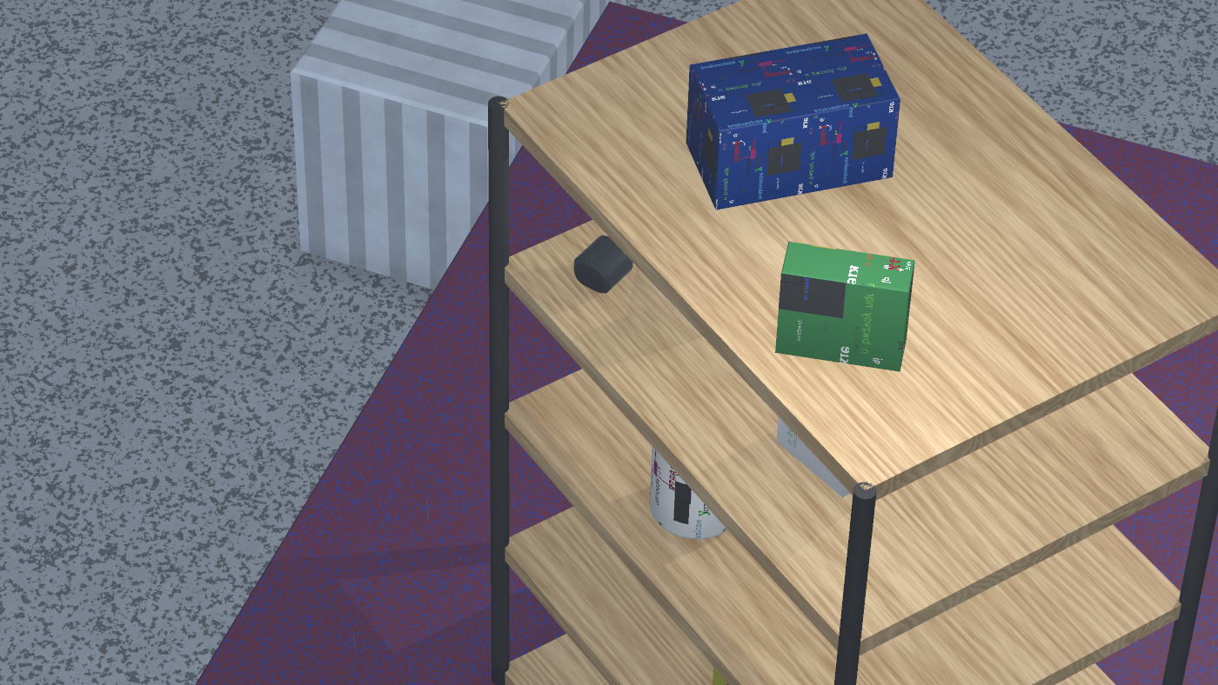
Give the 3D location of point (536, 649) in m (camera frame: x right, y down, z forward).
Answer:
(-0.058, 0.247, 2.969)

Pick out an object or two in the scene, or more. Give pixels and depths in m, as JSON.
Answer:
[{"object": "box", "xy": [792, 121], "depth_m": 2.414}]

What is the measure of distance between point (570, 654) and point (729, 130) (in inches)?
27.25

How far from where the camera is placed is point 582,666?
2.958 meters

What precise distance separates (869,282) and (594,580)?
1.931 feet

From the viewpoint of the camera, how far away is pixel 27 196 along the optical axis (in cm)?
436.9

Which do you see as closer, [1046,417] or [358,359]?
[1046,417]

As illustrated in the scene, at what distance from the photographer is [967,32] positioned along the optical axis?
4606 mm

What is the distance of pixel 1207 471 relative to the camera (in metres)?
2.518

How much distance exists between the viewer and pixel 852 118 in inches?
95.59

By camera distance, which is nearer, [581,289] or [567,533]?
[581,289]

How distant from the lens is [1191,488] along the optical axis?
10.253ft

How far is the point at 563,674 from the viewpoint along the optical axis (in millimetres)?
2952

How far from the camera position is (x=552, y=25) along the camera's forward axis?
163.99 inches

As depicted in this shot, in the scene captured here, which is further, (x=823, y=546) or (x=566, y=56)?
(x=566, y=56)

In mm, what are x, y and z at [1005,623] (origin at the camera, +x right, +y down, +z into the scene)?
(279, 198, 2603)

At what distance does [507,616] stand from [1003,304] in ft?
2.150

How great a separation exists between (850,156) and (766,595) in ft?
1.140
